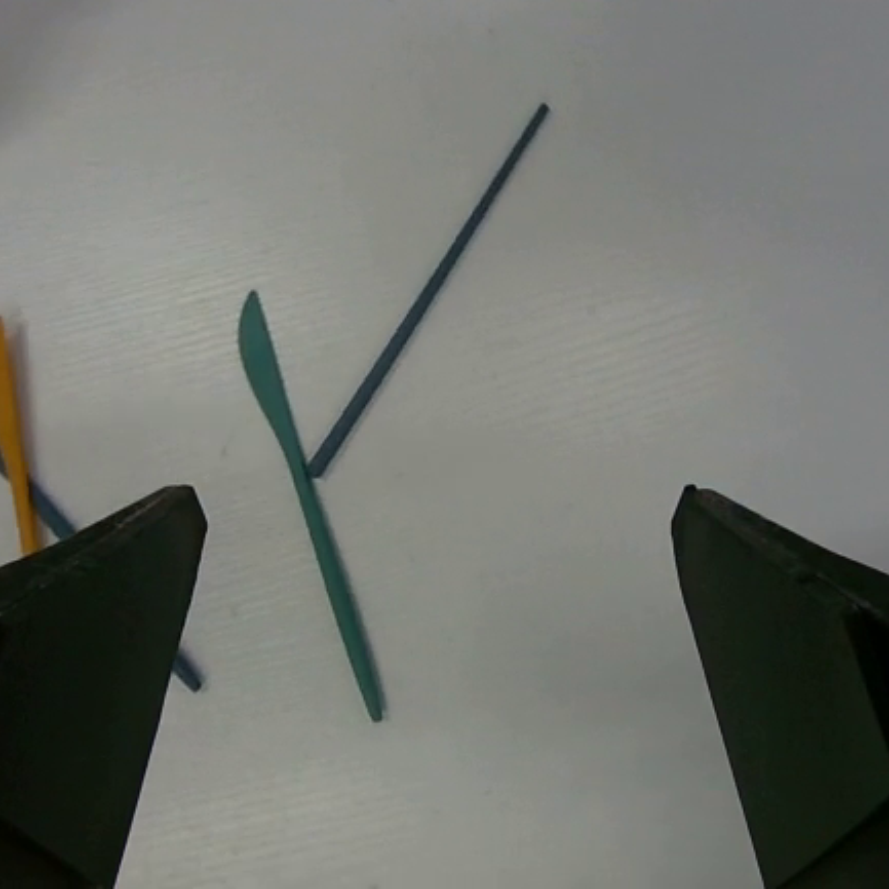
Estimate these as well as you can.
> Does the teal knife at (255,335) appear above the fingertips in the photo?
Yes
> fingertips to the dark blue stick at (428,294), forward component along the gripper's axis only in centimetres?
17.5
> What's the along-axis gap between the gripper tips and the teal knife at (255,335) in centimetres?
16.5
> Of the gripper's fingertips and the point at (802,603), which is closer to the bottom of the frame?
The point at (802,603)
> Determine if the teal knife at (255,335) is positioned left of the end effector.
Yes
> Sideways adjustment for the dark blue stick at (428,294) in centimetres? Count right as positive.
-0.3
